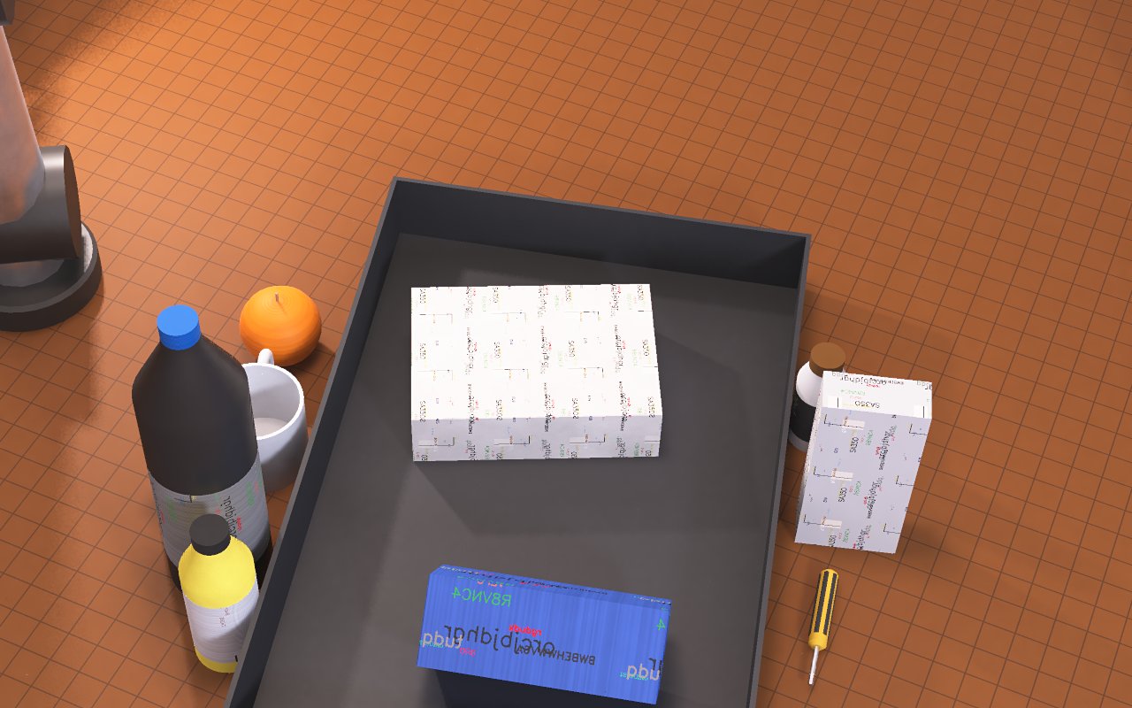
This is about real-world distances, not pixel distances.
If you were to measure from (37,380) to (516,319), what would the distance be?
44.1cm

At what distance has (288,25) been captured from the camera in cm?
212.4

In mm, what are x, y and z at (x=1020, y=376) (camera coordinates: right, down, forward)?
(423, 21, 1831)

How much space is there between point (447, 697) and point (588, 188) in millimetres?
601

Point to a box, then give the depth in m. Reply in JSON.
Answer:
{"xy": [544, 633], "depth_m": 1.539}

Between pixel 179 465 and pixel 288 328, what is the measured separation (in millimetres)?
292

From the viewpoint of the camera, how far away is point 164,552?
1676 millimetres

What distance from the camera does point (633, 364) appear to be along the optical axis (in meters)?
1.744

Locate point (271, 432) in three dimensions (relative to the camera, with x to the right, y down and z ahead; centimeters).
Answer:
(-26.4, 7.0, 175.8)

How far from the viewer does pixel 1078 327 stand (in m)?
1.873

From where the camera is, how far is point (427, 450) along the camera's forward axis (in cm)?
173.0

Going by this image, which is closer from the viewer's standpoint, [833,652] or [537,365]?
[833,652]

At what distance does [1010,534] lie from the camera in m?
1.714

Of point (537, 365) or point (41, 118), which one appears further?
point (41, 118)

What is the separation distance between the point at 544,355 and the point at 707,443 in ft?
0.551

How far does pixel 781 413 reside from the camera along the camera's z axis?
1790 millimetres

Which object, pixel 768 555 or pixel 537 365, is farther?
pixel 537 365

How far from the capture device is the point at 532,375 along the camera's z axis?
5.682 ft
